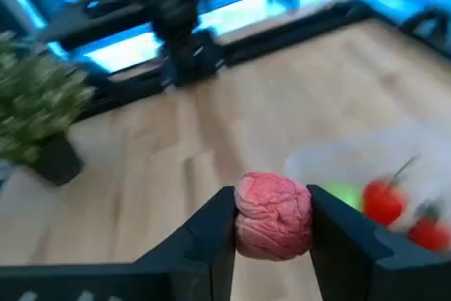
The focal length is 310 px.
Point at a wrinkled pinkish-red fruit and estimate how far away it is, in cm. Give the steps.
Location: (273, 216)
Edges: (273, 173), (273, 260)
Apparent span = 260 − 173 = 87 px
Actual span ≈ 2.6 cm
Depth = focal length × actual span / apparent span = 310 × 2.6 / 87 = 9.3 cm
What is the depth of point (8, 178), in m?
0.548
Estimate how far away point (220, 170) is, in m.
0.432
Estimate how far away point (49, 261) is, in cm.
38.9
